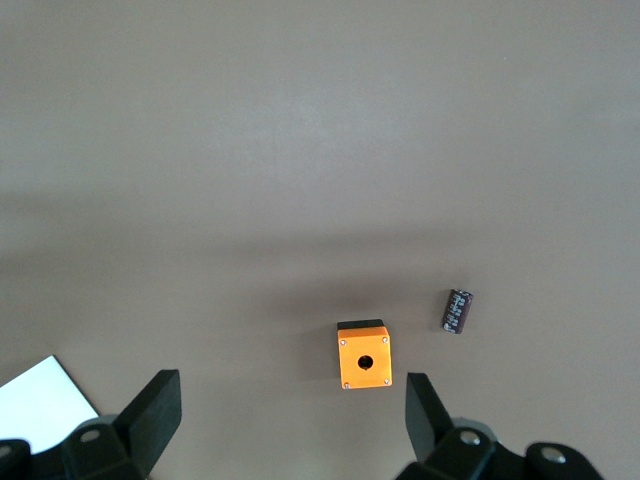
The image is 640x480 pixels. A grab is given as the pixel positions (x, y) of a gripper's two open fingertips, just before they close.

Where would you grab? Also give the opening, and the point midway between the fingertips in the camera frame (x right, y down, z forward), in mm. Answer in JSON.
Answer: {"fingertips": [[433, 302], [475, 316]], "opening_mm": 69, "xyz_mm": [203, 104, 592]}

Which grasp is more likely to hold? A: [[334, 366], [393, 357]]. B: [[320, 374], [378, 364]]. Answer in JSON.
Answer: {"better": "A", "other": "finger_hits_object"}

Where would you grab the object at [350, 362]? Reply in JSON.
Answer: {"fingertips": [[333, 355], [393, 350]]}

